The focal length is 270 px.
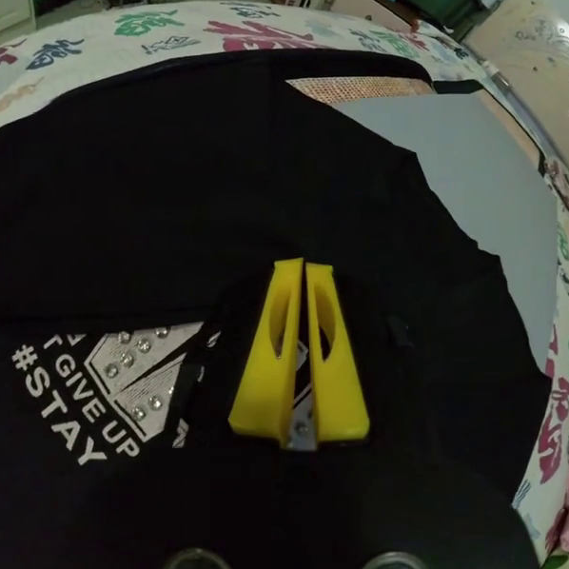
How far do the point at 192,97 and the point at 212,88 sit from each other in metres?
0.027

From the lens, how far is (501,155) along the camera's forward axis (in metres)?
0.556

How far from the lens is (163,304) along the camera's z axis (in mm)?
180

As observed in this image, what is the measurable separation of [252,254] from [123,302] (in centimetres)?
10.4

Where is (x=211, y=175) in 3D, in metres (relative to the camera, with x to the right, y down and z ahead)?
(-0.065, -0.095, 0.220)

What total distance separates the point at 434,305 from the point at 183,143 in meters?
0.300

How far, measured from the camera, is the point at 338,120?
1.002 ft

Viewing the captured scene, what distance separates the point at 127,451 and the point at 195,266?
0.140 meters

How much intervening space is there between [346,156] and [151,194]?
215mm

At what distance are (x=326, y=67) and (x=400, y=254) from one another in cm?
36.1

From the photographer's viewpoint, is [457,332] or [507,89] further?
[507,89]

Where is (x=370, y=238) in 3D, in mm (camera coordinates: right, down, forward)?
(86, -46, 257)

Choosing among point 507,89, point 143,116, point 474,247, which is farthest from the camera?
point 507,89

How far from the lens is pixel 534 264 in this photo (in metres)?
0.405

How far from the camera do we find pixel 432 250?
28.4 centimetres

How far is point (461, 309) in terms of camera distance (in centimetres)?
26.9

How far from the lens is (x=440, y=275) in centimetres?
27.5

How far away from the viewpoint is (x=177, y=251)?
19.3 cm

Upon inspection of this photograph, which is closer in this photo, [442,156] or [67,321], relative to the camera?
[67,321]

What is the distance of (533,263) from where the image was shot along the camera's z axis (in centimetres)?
40.5

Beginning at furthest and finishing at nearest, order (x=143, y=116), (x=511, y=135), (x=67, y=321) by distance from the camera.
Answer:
1. (x=511, y=135)
2. (x=143, y=116)
3. (x=67, y=321)

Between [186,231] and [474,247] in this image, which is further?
[474,247]

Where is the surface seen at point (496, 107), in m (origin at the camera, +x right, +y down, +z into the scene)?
(0.949, -0.796, 0.809)
